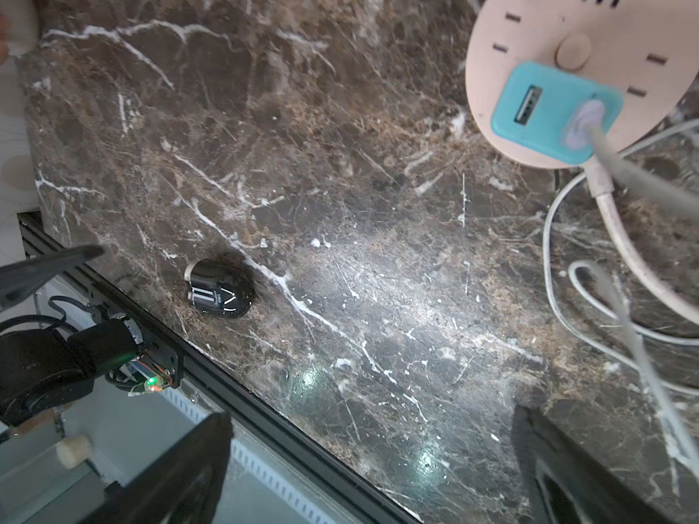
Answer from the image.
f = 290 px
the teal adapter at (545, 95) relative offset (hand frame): right by 63 millimeters, then up by 90 millimeters, then forward by 61 millimeters
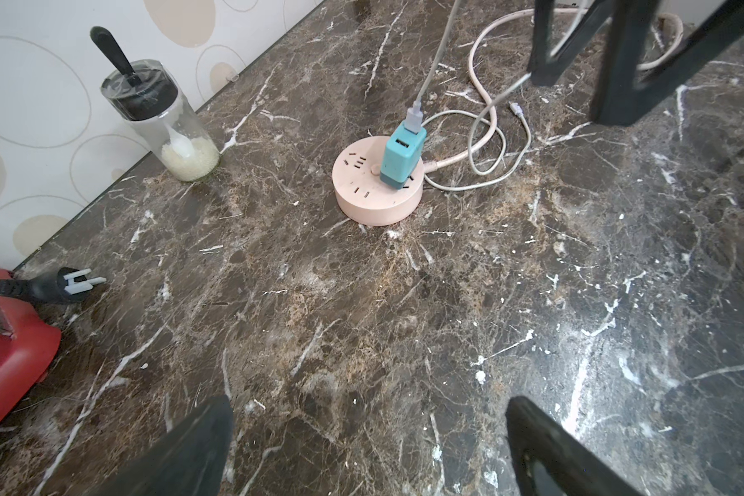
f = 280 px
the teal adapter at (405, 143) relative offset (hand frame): right by 34 millimeters, then up by 54 millimeters, then forward by 201 millimeters
